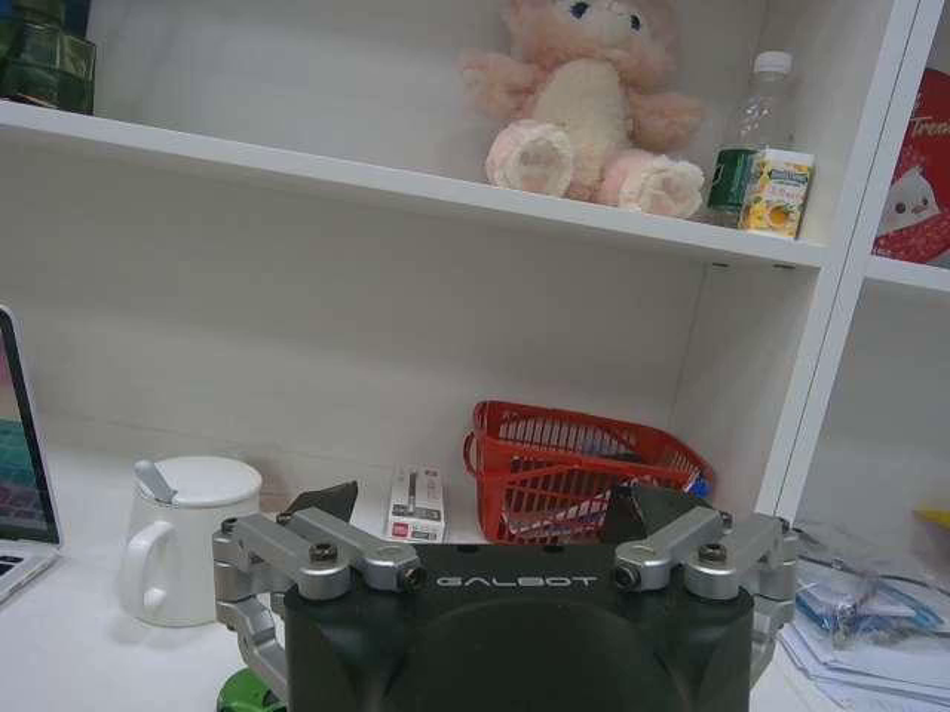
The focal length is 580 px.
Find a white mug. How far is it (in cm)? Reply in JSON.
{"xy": [166, 579], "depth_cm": 39.3}
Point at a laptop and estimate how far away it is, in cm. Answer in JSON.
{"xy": [31, 540], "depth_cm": 44.9}
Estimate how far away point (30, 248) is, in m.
0.713
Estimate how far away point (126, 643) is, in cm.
38.1
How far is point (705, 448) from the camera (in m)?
0.633
